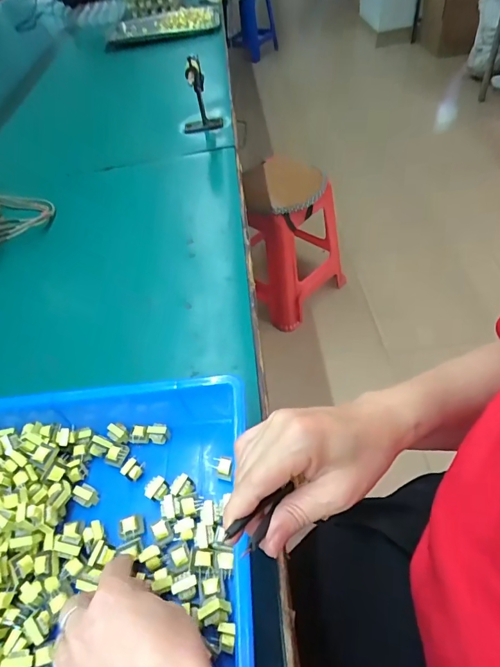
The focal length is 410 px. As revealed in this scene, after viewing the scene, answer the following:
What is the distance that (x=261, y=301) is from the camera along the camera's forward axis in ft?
4.411

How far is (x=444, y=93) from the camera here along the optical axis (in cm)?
236.1

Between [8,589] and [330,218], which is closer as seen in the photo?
[8,589]

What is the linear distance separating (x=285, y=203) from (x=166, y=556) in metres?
1.381

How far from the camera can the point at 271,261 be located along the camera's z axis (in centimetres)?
127.7

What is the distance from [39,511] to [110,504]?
5.9 cm

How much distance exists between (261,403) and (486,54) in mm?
2598

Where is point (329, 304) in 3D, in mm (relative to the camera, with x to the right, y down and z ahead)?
(284, -105, 1469)

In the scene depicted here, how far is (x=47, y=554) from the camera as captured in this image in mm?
329

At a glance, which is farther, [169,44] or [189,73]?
[169,44]

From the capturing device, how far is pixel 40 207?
728 mm

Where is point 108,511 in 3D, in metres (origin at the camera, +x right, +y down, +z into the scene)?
(-0.129, 0.161, 0.371)

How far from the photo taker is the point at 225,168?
30.45 inches

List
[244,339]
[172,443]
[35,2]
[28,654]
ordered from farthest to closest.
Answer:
[35,2]
[244,339]
[172,443]
[28,654]

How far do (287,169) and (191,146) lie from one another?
1.900 ft

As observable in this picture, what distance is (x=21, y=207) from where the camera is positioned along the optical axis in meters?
0.734

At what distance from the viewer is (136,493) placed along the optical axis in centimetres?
37.6

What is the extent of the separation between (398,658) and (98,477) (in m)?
0.358

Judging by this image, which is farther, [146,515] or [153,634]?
[146,515]

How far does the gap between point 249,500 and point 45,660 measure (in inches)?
8.21

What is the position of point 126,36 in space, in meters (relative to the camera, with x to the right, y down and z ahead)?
(-0.401, -0.964, 1.344)

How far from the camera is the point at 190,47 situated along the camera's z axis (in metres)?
1.281

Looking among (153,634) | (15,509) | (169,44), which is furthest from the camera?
(169,44)
